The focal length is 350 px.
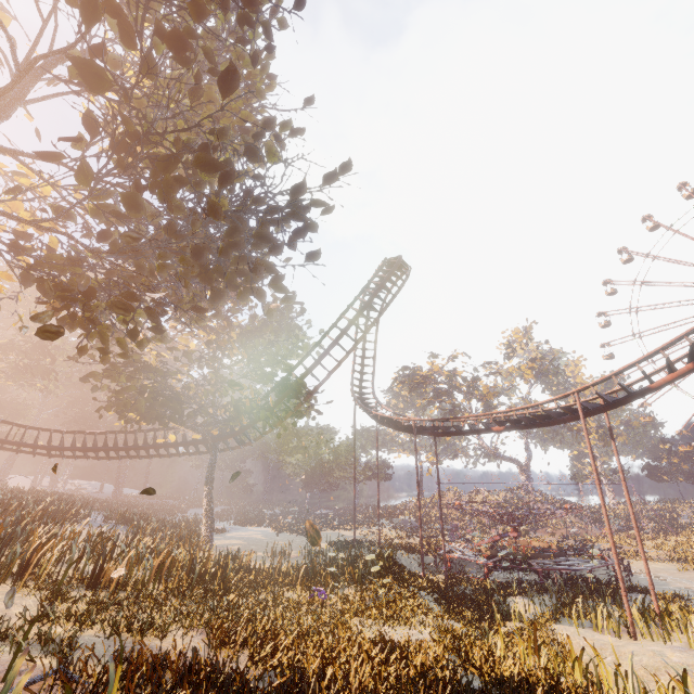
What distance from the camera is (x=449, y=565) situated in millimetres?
24891

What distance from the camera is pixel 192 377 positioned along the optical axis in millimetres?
19344

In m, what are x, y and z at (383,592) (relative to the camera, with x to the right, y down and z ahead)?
(1.49, 10.07, 14.23)

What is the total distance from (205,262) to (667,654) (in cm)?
1774

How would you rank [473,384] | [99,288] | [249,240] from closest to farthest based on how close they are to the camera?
[249,240], [99,288], [473,384]

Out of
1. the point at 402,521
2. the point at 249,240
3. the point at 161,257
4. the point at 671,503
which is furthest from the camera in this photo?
the point at 671,503

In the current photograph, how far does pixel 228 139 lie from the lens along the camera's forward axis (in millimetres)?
6121

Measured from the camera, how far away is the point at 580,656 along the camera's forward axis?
8.41 m

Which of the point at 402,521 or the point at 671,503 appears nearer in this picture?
the point at 402,521

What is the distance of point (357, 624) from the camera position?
1115 centimetres

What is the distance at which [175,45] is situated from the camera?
16.6 ft

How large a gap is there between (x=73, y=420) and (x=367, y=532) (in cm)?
4830

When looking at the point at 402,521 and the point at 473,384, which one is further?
the point at 473,384

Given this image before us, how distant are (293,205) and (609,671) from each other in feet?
43.0

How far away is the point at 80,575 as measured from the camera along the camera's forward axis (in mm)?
10188

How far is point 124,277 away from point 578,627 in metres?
20.2

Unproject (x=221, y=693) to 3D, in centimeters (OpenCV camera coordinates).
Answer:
(-159, 441, 441)

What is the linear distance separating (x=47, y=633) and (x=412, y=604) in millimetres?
11465

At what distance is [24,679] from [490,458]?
241ft

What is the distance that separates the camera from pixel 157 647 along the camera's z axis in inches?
257

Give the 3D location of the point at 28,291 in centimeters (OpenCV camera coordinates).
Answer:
(-3709, -651, 4044)

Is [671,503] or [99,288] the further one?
[671,503]

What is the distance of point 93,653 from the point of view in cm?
548
